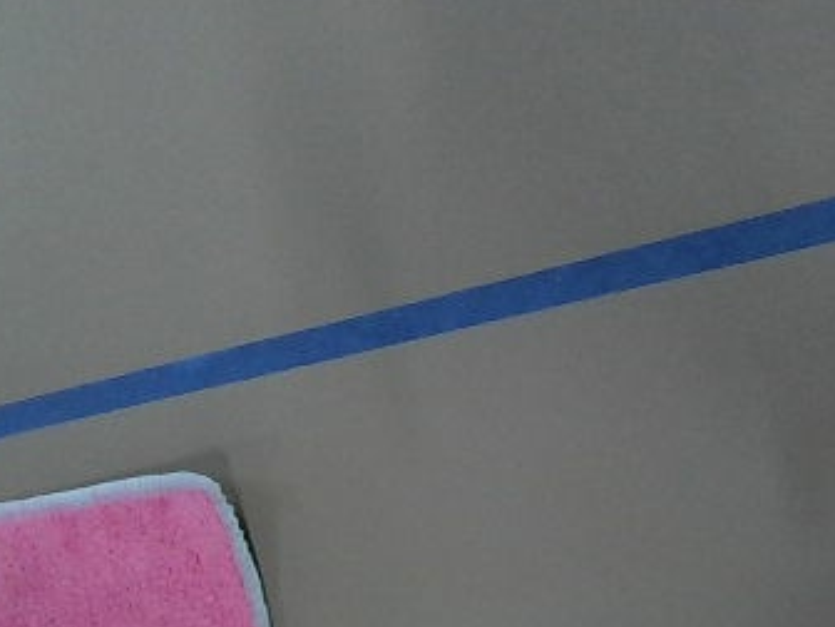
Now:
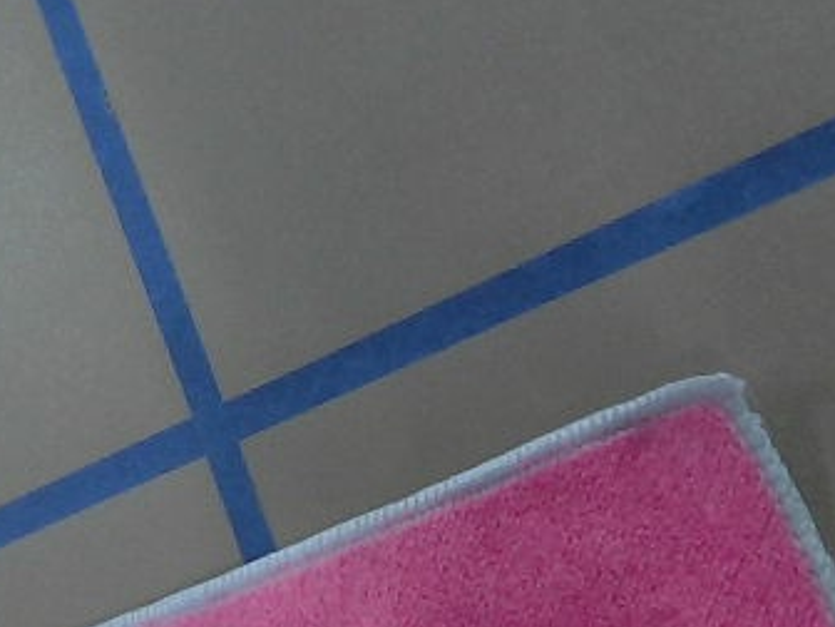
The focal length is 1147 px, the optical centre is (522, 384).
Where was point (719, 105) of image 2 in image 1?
[248, 288]
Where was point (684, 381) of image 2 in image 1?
[198, 469]
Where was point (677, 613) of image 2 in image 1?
[172, 621]
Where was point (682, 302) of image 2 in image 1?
[207, 414]
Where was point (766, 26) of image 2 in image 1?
[283, 243]
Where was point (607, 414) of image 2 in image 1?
[150, 478]
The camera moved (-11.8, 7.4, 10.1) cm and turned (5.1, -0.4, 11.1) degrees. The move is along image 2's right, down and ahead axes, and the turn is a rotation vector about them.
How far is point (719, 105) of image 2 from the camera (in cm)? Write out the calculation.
Same point in image 1: (248, 288)
Lens distortion: small
Without the rotation = (248, 288) rotated by (-5.1, 0.4, -11.1) degrees = (253, 443)
Shift in x = 253 − 719 = -466 px
Pixels from centre = 253 − 522 = -269 px
Depth = (focal length × move right − pixels from centre × move ahead) / shift = (1147 × (-11.8) − (-269) × 10.1) / (-466) = (-13534.6 − (-2716.9)) / (-466) = -10817.7 / (-466) = 23.2 cm
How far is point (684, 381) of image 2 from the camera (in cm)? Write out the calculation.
Same point in image 1: (198, 469)
Lens distortion: small
Without the rotation = (198, 469) rotated by (-5.1, 0.4, -11.1) degrees = (235, 633)
Shift in x = 235 − 684 = -449 px
Pixels from centre = 235 − 522 = -287 px
Depth = (focal length × move right − pixels from centre × move ahead) / shift = (1147 × (-11.8) − (-287) × 10.1) / (-449) = (-13534.6 − (-2898.7)) / (-449) = -10635.9 / (-449) = 23.7 cm
